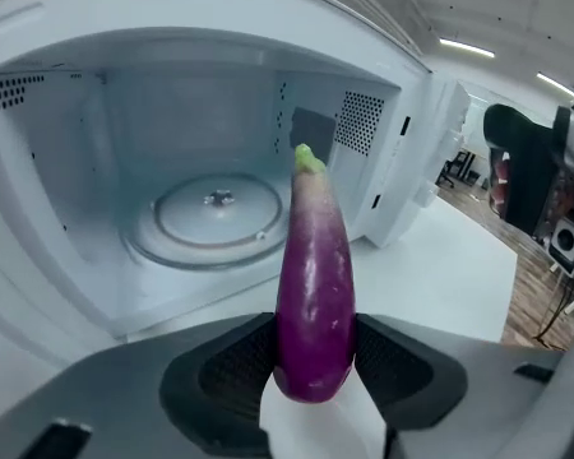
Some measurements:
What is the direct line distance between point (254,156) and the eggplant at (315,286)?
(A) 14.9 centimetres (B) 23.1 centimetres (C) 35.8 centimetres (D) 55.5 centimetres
C
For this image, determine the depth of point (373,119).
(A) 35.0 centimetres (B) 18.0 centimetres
B
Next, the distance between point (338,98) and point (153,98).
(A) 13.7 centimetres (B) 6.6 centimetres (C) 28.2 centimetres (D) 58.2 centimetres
C
